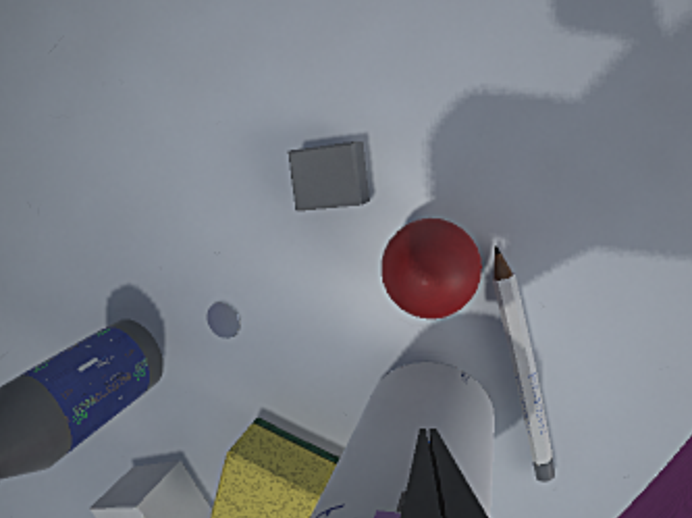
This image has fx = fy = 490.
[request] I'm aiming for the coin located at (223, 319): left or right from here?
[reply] left
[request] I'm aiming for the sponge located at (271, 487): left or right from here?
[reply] left
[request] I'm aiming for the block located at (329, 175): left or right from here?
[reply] left
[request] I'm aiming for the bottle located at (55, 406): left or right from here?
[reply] left
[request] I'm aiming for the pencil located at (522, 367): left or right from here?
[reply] right
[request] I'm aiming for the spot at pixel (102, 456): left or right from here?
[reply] left
